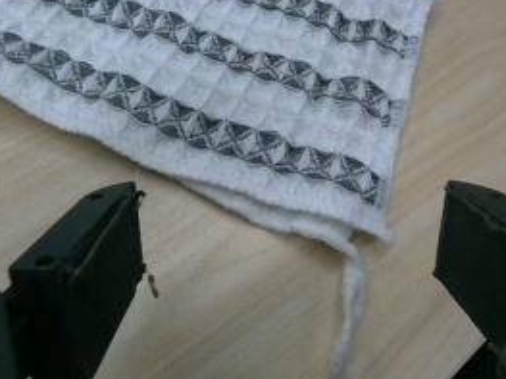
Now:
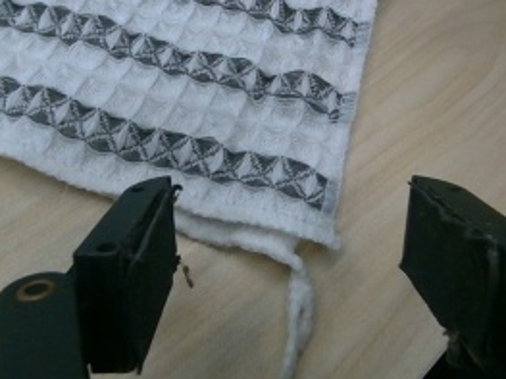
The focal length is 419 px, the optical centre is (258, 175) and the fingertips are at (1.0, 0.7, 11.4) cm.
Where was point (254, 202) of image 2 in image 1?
[314, 193]
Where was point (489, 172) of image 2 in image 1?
out of view
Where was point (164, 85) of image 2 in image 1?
[230, 80]
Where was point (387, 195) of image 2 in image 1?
[431, 197]
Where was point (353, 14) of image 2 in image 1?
[403, 28]
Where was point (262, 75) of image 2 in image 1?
[319, 78]
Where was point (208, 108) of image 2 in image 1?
[271, 104]
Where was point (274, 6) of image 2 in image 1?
[331, 15]
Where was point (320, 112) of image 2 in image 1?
[374, 116]
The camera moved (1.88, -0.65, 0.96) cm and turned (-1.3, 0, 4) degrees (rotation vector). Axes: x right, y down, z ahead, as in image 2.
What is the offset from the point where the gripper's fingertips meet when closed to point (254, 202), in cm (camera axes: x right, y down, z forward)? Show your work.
Match in image 1: (314, 193)
Lens distortion: small
With the camera's turn undone = (314, 193) rotated by (1.3, 0, -4) degrees = (315, 180)
Shift in x = 315 - 254 = 61 px
Pixels from centre = 315 - 258 = 57 px
Depth = (focal length * move right - pixels from centre * move ahead) / shift = (419 * 1.88 - 57 * 0.96) / 61 = (787.72 - 54.72) / 61 = 733 / 61 = 12.0 cm
Right of the camera = (x - centre x) * depth / focal length = (254 - 258) * 12.0 / 419 = -0.1 cm
Down from the camera = (y - centre y) * depth / focal length = (202 - 175) * 12.0 / 419 = 0.8 cm
Offset = (right, down, depth) - fingertips = (-0.1, 0.8, 12.0) - (1.0, 0.7, 11.4) = (-1.1, 0.1, 0.6) cm
Would closing now pinch that exact spot? maybe
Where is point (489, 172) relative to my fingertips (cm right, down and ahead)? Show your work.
Match in image 1: out of view, so can't triangulate
Estimated depth: about 14.0 cm
Right of the camera = (x - centre x) * depth / focal length = (489 - 258) * 14.0 / 419 = 7.7 cm
Down from the camera = (y - centre y) * depth / focal length = (172 - 175) * 14.0 / 419 = -0.1 cm
Offset = (right, down, depth) - fingertips = (7.7, -0.1, 14.0) - (1.0, 0.7, 11.4) = (6.7, -0.8, 2.6) cm
Would closing now pinch that exact spot? no
